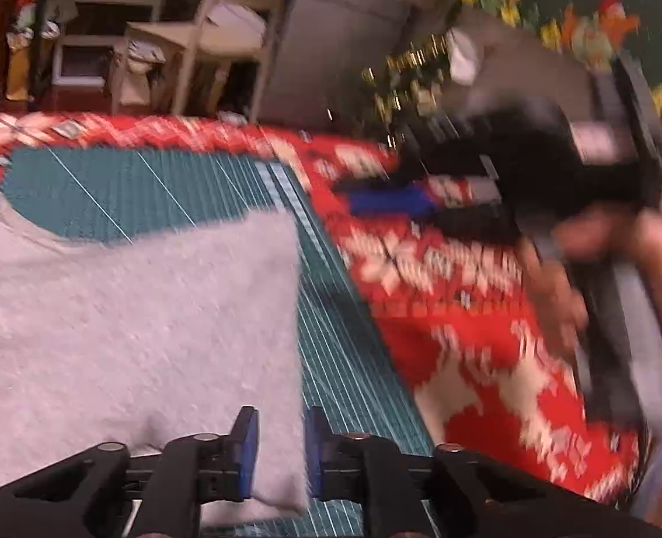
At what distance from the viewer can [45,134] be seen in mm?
372

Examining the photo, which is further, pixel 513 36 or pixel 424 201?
pixel 513 36

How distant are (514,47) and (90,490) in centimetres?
159.4

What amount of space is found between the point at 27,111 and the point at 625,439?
74.88 inches

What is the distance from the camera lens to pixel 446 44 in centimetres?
141.1

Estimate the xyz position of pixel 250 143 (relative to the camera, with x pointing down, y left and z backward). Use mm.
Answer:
(-149, 91, -492)

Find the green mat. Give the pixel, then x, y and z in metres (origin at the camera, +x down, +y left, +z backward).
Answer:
[343,353], at (0.057, -0.009, -0.290)

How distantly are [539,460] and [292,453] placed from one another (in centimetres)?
20.3

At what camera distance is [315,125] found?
1863mm

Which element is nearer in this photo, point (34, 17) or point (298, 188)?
point (298, 188)

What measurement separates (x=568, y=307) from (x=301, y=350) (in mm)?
167

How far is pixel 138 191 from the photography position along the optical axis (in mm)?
347

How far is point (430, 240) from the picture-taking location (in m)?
0.46

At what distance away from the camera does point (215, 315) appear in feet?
0.80

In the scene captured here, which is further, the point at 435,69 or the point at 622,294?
the point at 435,69

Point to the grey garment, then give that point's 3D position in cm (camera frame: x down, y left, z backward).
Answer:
[121, 329], at (3.1, 11.3, -21.5)

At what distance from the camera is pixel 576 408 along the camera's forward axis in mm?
346

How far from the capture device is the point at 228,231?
0.31 meters

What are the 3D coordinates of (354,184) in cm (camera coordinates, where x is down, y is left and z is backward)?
(-5.2, -1.5, -26.4)
